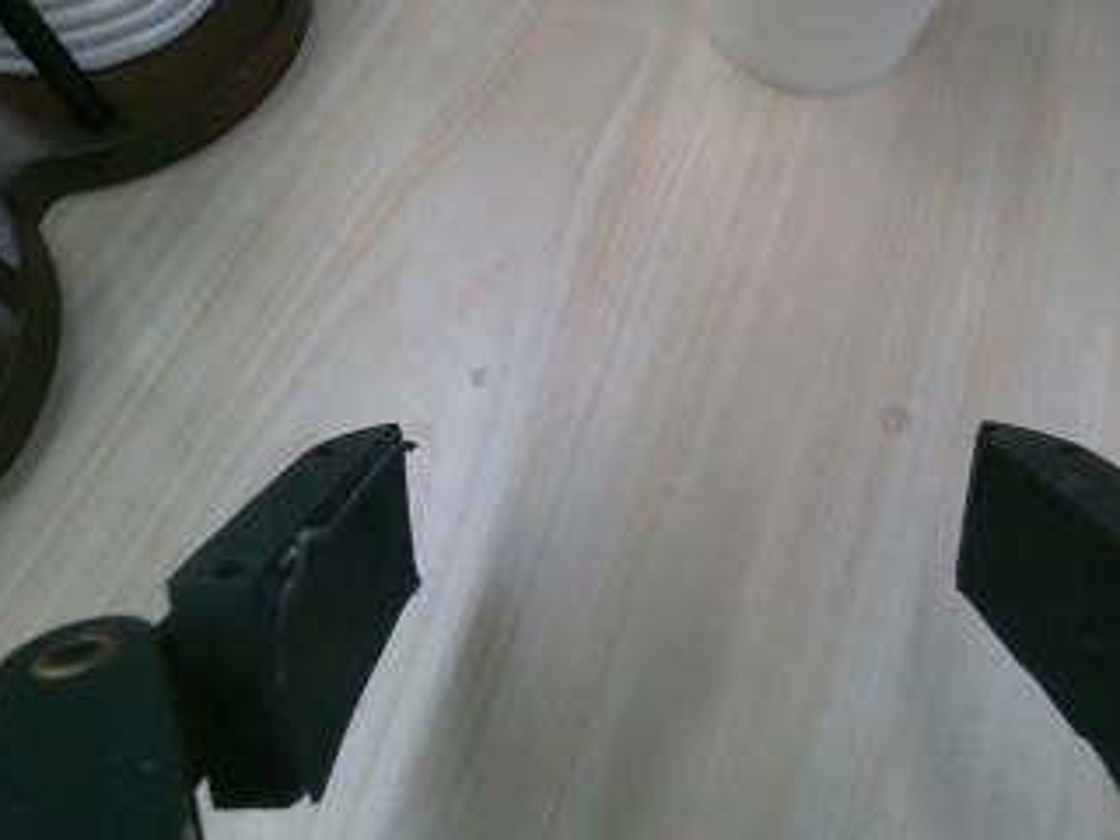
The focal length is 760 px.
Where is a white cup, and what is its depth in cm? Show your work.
Pixel: (820, 47)
Edges: (719, 47), (908, 47)
Apparent span = 908 - 719 = 189 px
Physical span ≈ 4.5 cm
Depth = focal length * physical span / apparent span = 760 * 4.5 / 189 = 18.1 cm
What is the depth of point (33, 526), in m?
0.134
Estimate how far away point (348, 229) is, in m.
0.161
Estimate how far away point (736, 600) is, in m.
0.139
